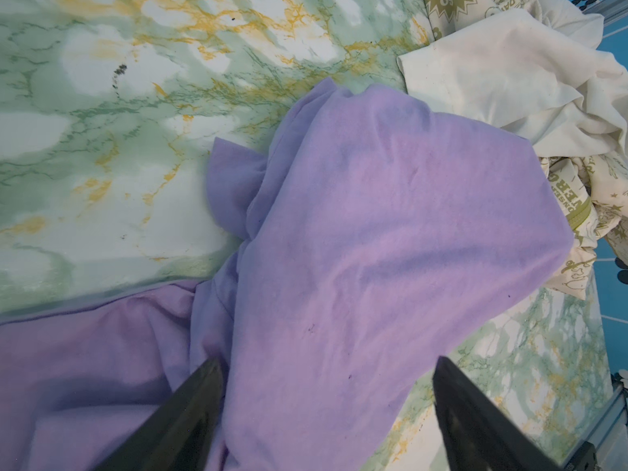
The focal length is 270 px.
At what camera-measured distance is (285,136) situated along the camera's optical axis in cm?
17.8

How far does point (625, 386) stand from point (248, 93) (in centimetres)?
90.0

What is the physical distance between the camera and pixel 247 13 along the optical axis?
0.216m

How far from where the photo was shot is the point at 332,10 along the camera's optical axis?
10.11 inches

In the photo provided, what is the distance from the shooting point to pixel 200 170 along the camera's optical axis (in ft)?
0.632

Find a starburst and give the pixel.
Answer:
[451, 0]

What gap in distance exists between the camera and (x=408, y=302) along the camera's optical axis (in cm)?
19.7

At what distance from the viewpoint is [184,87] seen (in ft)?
0.622

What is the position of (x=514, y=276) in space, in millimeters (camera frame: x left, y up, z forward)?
(-167, -32, 222)

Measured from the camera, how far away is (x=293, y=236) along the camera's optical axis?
158mm

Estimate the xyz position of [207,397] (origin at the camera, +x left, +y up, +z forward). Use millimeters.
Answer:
(33, -47, 90)

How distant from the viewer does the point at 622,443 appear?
0.533m

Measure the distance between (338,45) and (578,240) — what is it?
1.091 feet

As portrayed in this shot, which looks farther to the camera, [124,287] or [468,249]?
[468,249]

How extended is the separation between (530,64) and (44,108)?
447 millimetres

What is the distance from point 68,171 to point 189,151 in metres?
0.065

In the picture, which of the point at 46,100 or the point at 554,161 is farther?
the point at 554,161
